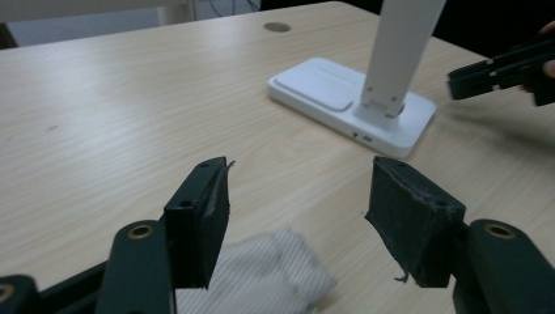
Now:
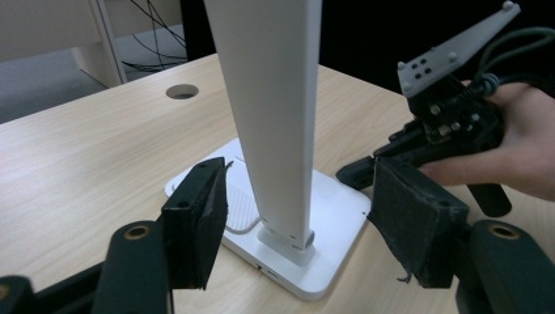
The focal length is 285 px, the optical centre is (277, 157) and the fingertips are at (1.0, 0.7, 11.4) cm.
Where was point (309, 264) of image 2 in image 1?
[397, 130]
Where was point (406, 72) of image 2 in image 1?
out of view
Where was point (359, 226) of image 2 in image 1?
[431, 115]
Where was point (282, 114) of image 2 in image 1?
out of view
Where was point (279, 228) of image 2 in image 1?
[378, 97]
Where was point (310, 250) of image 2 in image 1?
[397, 121]
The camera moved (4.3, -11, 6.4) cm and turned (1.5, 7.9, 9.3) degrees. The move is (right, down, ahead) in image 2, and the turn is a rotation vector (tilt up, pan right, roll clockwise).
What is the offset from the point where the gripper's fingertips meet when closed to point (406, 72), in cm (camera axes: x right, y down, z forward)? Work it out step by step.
In image 1: out of view, so can't triangulate
Estimated depth ≈ 22.3 cm
Right of the camera = (x − centre x) × depth / focal length = (406 − 277) × 22.3 / 285 = 10.1 cm
Down from the camera = (y − centre y) × depth / focal length = (72 − 157) × 22.3 / 285 = -6.7 cm
Offset = (right, down, depth) − fingertips = (10.1, -6.7, 22.3) − (1.0, 0.7, 11.4) = (9.1, -7.4, 10.9) cm
If I closed now, would that point be between the fingertips? no
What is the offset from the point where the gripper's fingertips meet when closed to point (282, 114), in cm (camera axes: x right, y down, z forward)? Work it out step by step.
In image 1: out of view, so can't triangulate
Estimated depth ≈ 11.9 cm
Right of the camera = (x − centre x) × depth / focal length = (282 − 277) × 11.9 / 285 = 0.2 cm
Down from the camera = (y − centre y) × depth / focal length = (114 − 157) × 11.9 / 285 = -1.8 cm
Offset = (right, down, depth) − fingertips = (0.2, -1.8, 11.9) − (1.0, 0.7, 11.4) = (-0.8, -2.5, 0.5) cm
If I closed now, would that point be between the fingertips? no
